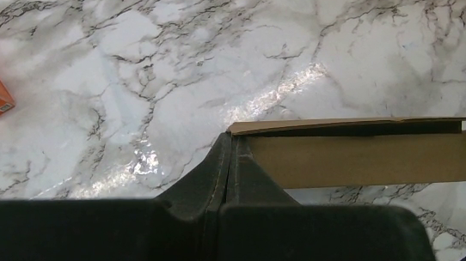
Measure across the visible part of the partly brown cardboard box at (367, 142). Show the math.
Physical size ≈ 3.2 cm
Opposite edges: (367, 119), (369, 184)
Apparent size = sqrt((369 - 367)^2 + (184 - 119)^2) = 65 px
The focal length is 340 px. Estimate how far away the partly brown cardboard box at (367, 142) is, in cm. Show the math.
Depth = focal length * physical size / apparent size = 340 * 3.2 / 65 = 16.7 cm
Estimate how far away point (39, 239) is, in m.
0.032
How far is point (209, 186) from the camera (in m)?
0.089
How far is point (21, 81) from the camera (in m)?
0.229
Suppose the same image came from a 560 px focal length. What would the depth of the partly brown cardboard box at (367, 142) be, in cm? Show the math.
Depth = focal length * physical size / apparent size = 560 * 3.2 / 65 = 27.6 cm
